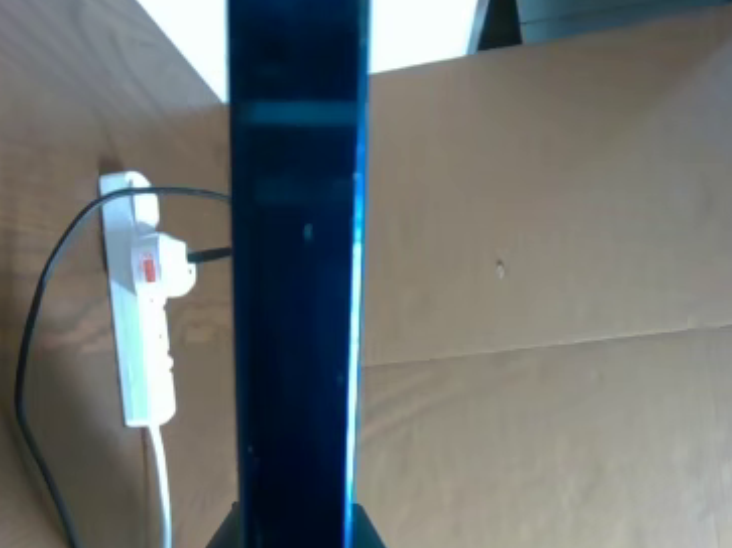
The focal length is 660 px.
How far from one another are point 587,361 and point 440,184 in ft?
1.05

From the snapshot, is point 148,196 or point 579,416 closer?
point 148,196

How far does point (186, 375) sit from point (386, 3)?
489 millimetres

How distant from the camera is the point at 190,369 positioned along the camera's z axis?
0.68m

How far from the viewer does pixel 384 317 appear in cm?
95.4

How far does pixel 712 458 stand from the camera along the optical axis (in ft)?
2.94

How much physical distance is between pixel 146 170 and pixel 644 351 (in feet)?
2.25

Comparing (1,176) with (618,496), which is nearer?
(1,176)

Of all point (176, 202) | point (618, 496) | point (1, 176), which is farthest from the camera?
point (618, 496)

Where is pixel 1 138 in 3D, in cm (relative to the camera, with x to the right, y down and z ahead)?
(-22.6, -8.5, 38.9)

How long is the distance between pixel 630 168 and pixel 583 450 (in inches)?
15.37

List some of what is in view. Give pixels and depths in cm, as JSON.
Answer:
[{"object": "cardboard sheet", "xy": [603, 305], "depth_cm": 92.5}]

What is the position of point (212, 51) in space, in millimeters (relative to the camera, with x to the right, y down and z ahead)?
(-193, -277, 815)

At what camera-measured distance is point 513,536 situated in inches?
35.81

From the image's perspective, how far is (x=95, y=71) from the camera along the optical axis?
0.54m

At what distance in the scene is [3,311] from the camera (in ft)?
1.20

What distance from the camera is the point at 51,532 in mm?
382

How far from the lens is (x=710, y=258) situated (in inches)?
36.00
